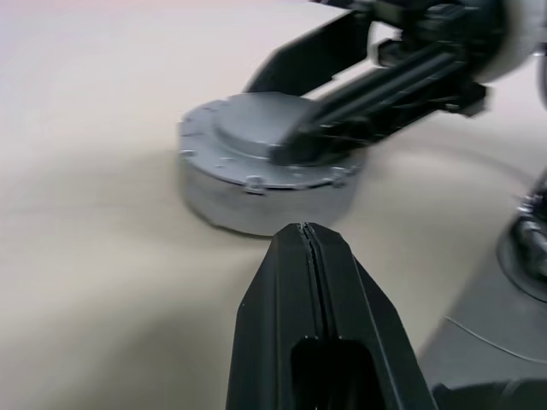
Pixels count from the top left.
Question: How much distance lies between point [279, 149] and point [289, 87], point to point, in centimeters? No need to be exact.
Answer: 6

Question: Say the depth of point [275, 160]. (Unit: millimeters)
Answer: 138

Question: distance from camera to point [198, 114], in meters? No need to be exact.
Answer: 0.17

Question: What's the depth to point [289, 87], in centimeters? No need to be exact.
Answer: 18

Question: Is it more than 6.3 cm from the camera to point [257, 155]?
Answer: Yes.

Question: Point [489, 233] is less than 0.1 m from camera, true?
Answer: No.

